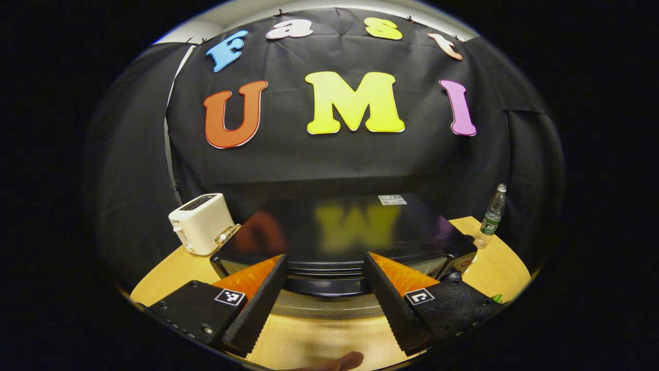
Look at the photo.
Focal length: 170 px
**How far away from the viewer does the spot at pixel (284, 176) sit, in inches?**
20.3 inches.

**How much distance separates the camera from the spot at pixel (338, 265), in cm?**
13.6 centimetres.

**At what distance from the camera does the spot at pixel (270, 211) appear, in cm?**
26.0 centimetres.

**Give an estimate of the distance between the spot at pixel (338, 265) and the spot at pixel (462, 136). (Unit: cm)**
66.9 centimetres.

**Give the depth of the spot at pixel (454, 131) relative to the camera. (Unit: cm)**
43.8 centimetres.

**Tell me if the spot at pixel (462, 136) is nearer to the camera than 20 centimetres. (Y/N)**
N.

